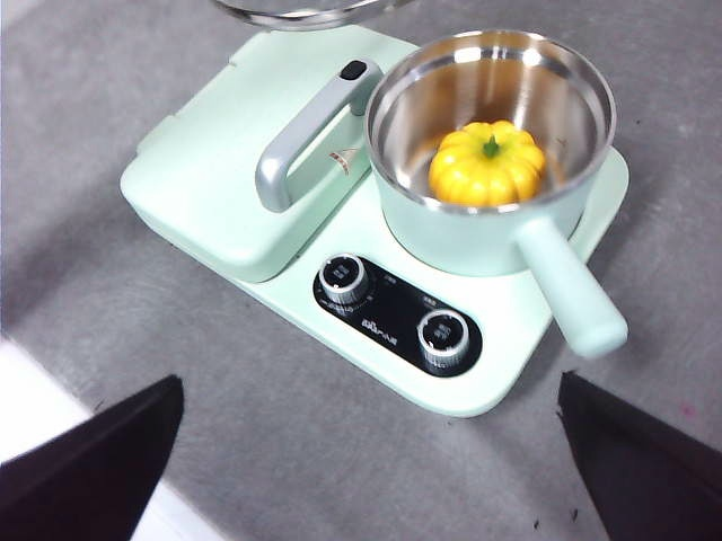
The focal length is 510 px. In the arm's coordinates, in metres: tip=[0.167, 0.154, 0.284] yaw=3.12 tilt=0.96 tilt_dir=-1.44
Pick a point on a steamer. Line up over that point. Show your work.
Steamer: pixel (487, 239)
Going straight down, the gripper lands at: (447, 524)
Error right in the image ~ 0.044 m
Error up in the image ~ 0.148 m
Image right, in the arm's axes = (cos(yaw), sin(yaw)) = (cos(3.12), sin(3.12)) = (-1.000, 0.022)
Image up, in the arm's axes = (-sin(yaw), cos(yaw)) = (-0.022, -1.000)
Move = error right * image right + error up * image up = 0.044 * (-1.000, 0.022) + 0.148 * (-0.022, -1.000) = (-0.047, -0.147) m
New position = tip + move = (0.167, 0.154) + (-0.047, -0.147) = (0.120, 0.007) m
Distance to move = sqrt((-0.047)**2 + (-0.147)**2) = 0.154 m
Lined up before moving (within 0.02 m)? 0.154 >= 0.02, so no
